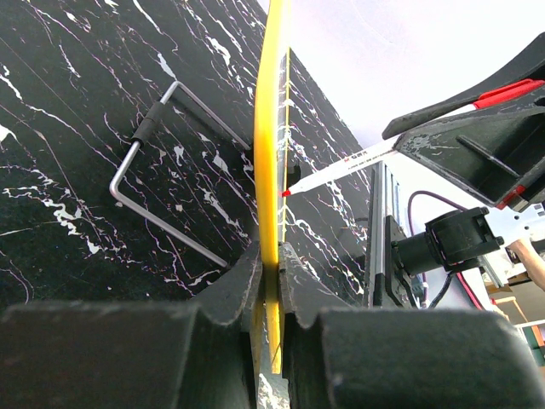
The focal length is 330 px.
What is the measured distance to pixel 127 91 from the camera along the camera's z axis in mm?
269

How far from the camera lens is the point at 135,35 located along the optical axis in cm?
30.7

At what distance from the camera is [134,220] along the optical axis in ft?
0.74

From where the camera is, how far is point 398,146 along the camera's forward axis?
0.645ft

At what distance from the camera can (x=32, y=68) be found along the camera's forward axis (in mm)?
215

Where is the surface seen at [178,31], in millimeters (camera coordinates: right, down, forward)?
(-106, -196, 366)

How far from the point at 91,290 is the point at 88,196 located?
0.195 ft

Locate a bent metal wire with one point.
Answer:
(171, 230)

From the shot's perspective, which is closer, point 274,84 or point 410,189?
point 274,84

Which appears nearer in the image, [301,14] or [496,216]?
[496,216]

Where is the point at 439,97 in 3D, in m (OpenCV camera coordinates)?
(0.344, -0.228, 0.682)

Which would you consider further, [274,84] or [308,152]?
[308,152]

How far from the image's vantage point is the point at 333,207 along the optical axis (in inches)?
18.90

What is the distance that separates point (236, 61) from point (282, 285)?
41.0cm

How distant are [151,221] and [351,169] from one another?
14.1 centimetres

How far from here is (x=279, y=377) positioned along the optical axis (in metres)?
0.27

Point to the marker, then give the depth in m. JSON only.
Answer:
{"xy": [349, 159], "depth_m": 0.207}

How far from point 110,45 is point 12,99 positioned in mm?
109

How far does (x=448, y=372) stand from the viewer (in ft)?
0.10
